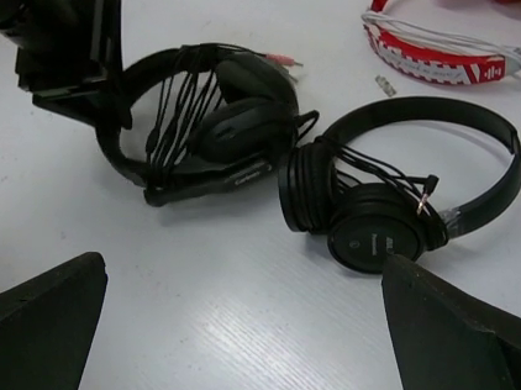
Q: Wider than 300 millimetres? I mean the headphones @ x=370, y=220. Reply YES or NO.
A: NO
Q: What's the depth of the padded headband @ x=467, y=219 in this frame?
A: 328 millimetres
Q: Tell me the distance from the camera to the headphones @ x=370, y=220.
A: 328 millimetres
